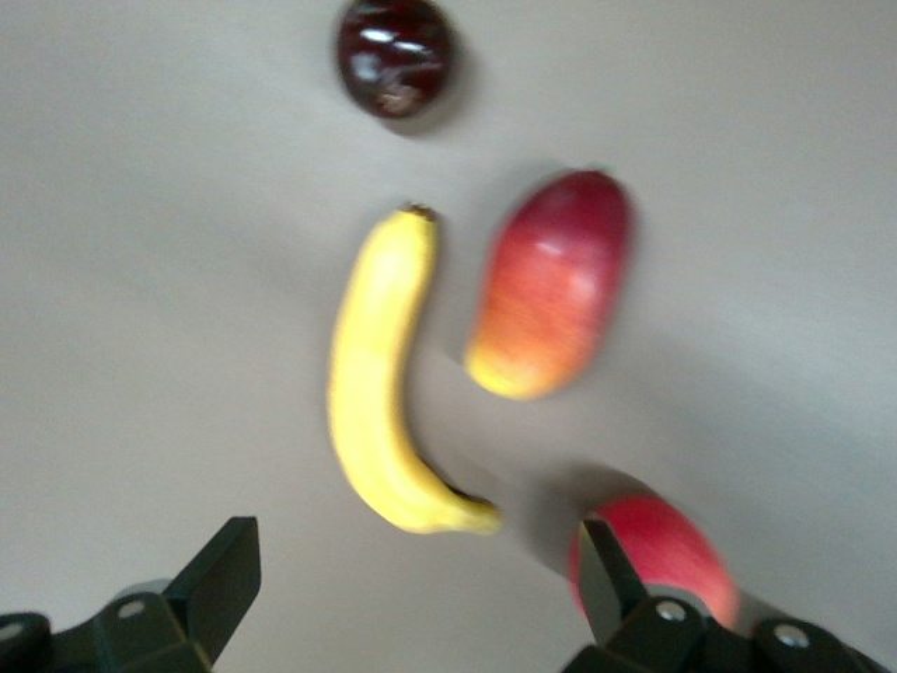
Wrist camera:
Q1. can u tell if the banana near [372, 377] is left or right of gripper
A1. left

Q2. Relative to the gripper, how far over to the left or right is the mango near [548, 288]? Give it in inches.
A2. right: 2.1 inches

Q3. vertical offset of the banana near [372, 377] from the tool axis in the gripper frame? Give it in inches.
A3. up: 1.3 inches

Q4. Gripper-frame vertical error to the mango near [548, 288]? Give it in inches.
A4. up: 3.1 inches

